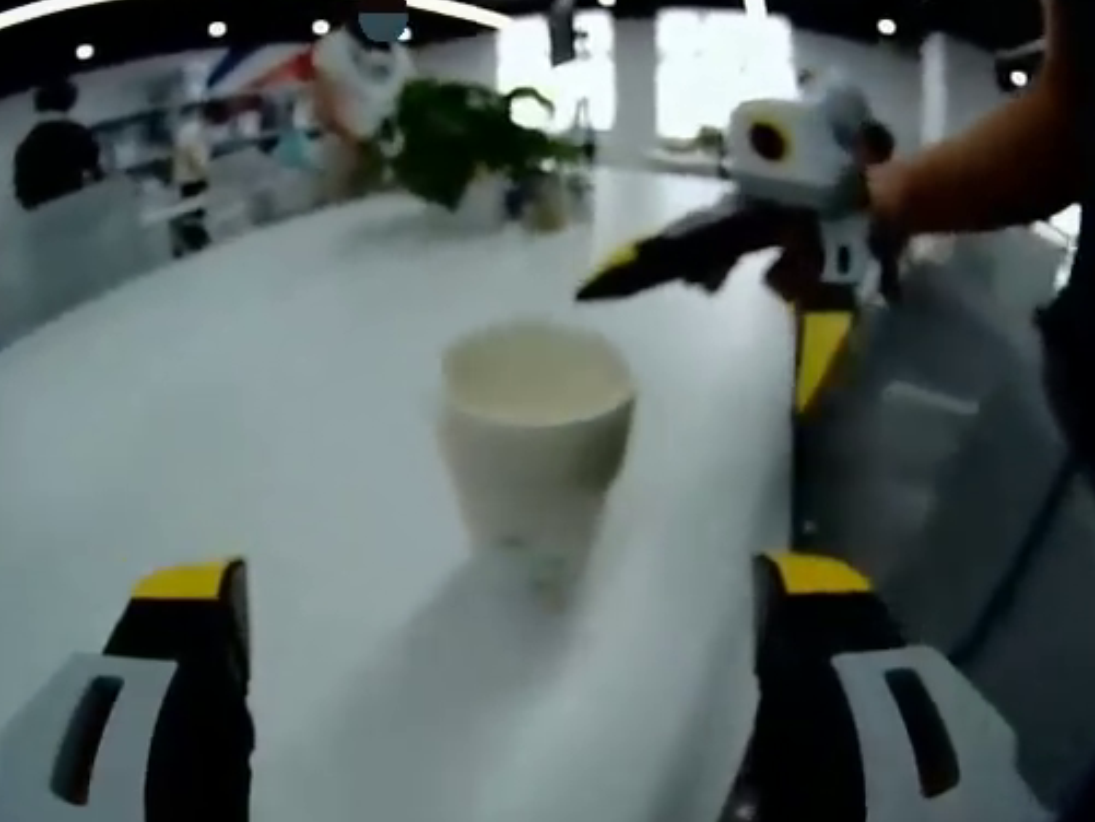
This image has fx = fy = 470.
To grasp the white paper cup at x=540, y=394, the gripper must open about 0.063 m.
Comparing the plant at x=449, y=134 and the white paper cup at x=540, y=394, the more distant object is the plant.
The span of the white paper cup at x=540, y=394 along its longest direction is 0.105 m.
